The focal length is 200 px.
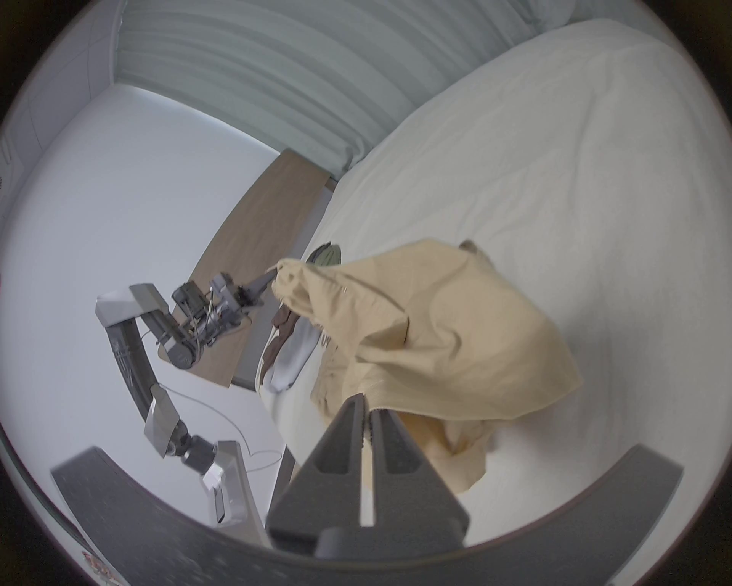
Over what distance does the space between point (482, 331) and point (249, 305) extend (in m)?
0.367

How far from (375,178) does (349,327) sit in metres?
0.648

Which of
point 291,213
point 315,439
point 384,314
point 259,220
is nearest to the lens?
point 384,314

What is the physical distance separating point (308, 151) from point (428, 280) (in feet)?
4.653

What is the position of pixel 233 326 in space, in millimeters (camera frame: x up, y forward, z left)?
(-62, 338, 256)

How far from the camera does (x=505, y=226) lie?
193 millimetres

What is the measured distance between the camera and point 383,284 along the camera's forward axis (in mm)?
274

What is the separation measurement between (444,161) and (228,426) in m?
1.407

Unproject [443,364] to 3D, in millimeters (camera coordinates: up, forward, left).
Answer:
(-53, 140, -59)

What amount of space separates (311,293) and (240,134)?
1612 mm

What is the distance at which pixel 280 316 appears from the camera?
64.4 cm

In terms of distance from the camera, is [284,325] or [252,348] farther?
[252,348]

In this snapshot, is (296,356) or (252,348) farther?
(252,348)

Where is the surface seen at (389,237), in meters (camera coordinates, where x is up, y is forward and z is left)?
(0.119, 0.405, -0.050)

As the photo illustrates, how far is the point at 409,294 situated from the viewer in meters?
0.223

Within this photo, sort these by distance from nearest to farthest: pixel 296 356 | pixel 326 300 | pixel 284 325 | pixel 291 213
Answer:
pixel 326 300 → pixel 296 356 → pixel 284 325 → pixel 291 213

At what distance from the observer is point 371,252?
0.436m

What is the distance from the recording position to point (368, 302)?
0.263 m

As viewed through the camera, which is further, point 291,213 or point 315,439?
point 291,213

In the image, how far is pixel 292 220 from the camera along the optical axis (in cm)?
112.9

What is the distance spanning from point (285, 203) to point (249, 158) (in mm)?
481

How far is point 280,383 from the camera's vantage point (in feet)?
1.561

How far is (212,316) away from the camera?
1.022 feet
